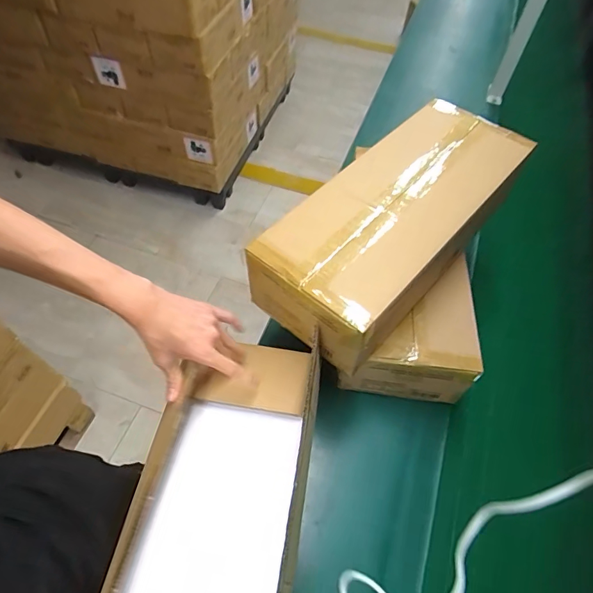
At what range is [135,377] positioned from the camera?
59.12 inches

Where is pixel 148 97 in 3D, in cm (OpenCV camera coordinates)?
(-53.1, -71.8, 153.7)

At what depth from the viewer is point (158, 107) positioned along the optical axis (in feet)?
5.12

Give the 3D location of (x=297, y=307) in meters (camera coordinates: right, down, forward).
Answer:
(0.001, 0.015, 0.562)

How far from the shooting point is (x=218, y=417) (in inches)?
22.77

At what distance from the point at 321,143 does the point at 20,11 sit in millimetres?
1211

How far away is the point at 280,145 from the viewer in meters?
2.09

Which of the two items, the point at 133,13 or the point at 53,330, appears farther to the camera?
the point at 53,330

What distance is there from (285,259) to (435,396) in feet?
1.12

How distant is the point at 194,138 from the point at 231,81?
0.794 feet

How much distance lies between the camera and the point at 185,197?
1.90 metres

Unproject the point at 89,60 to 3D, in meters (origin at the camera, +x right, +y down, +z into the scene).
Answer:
(-0.712, -0.811, 1.466)

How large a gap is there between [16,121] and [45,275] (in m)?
1.69

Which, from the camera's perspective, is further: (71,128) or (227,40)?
(71,128)

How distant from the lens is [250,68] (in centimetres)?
160.8

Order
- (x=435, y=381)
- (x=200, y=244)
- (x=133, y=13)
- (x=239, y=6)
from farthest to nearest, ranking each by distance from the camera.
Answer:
(x=200, y=244), (x=239, y=6), (x=133, y=13), (x=435, y=381)

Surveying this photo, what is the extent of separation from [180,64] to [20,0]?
552 millimetres

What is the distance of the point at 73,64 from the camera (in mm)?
1491

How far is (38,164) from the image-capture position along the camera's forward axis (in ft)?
6.34

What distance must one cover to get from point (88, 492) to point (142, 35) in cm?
134.5

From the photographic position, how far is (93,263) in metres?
0.46

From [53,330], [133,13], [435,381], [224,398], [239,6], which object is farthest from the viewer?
[53,330]

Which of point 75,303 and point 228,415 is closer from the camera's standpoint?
point 228,415
